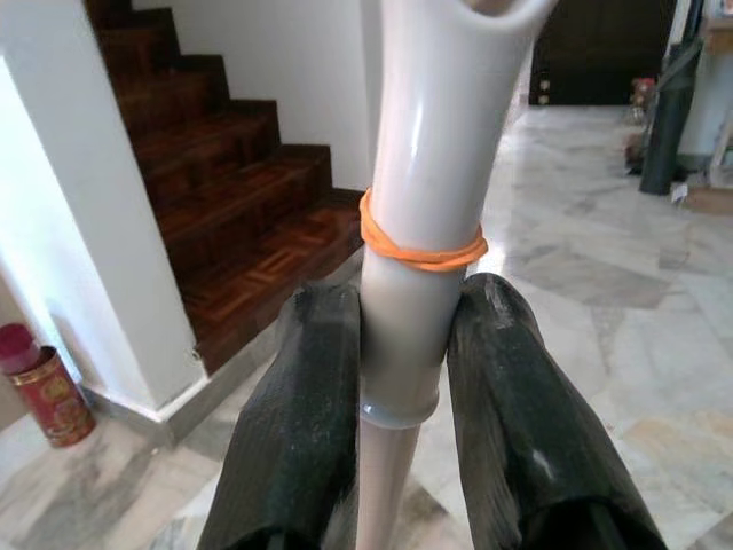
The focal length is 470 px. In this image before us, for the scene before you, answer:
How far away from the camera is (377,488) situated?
123mm

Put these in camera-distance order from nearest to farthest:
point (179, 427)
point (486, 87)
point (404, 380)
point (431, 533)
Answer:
point (486, 87) < point (404, 380) < point (431, 533) < point (179, 427)

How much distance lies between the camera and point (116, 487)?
955 mm

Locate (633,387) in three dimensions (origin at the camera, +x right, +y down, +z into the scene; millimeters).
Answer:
(610, 267, 1080)

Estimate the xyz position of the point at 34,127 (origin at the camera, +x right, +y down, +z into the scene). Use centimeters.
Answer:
(-52.1, -22.5, 71.7)

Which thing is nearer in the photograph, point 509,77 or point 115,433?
point 509,77

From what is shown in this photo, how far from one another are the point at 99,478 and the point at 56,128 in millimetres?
709

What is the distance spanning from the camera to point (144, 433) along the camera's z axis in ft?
3.47

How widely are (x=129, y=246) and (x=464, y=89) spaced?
931mm

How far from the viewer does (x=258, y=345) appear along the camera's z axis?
48.29 inches

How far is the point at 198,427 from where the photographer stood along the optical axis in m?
1.07

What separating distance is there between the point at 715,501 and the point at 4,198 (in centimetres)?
141.9

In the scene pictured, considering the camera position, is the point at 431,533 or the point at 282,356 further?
the point at 431,533

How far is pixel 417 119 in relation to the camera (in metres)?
0.07

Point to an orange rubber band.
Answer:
(431, 260)

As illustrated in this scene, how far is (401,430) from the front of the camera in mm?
108

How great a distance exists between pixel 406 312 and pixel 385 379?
19mm

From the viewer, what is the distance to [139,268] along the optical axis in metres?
0.89
